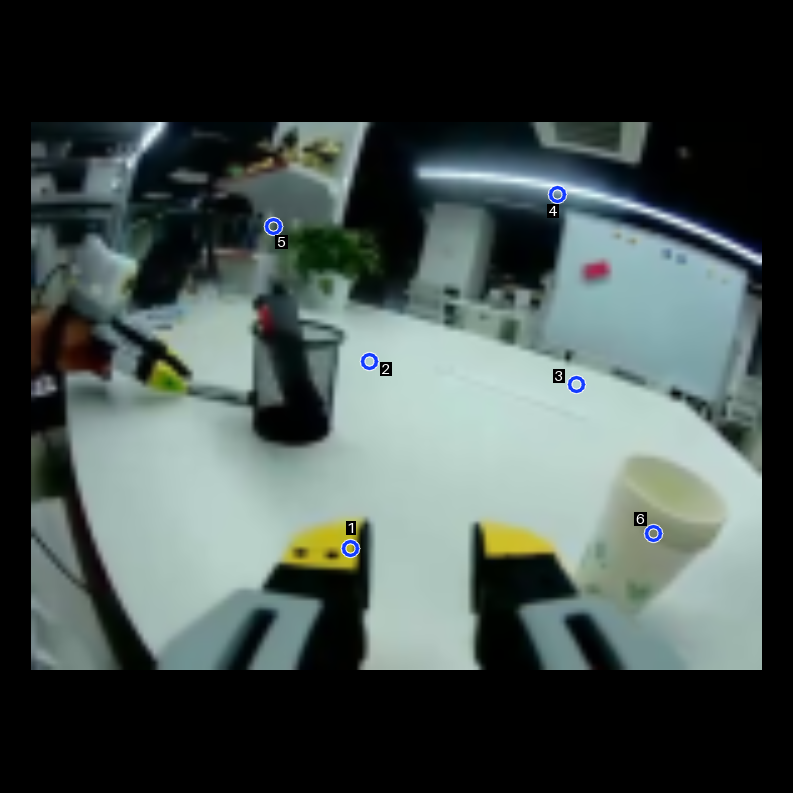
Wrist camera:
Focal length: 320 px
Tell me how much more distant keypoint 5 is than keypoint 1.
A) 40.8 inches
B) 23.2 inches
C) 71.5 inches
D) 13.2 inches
A
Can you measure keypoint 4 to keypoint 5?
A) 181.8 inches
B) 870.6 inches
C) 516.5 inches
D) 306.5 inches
A
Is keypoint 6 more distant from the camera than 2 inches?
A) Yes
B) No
A
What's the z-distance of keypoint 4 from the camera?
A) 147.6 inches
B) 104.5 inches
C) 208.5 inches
A
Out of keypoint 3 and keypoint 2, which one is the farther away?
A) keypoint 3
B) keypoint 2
A
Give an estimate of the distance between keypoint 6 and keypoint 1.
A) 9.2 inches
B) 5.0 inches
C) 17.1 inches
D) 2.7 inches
B
